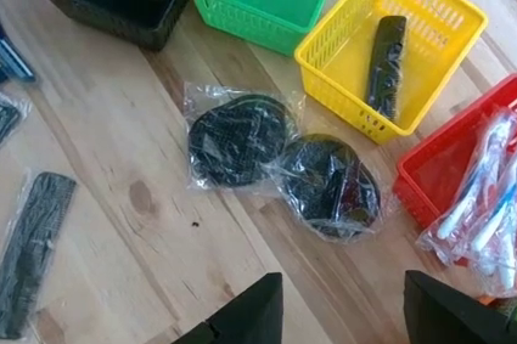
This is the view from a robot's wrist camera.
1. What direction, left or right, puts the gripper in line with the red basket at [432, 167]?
right
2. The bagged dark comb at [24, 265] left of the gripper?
yep
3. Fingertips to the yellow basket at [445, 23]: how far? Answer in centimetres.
35.5 cm
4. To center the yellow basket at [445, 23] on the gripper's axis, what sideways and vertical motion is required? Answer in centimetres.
right 11.7 cm, up 9.8 cm
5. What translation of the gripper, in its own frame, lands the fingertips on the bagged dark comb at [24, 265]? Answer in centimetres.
left 22.7 cm, down 8.1 cm, forward 16.7 cm
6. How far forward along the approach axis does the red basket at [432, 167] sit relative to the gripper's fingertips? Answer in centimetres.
26.4 cm
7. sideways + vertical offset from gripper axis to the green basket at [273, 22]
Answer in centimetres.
left 4.2 cm, up 9.3 cm
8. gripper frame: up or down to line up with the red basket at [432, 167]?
down
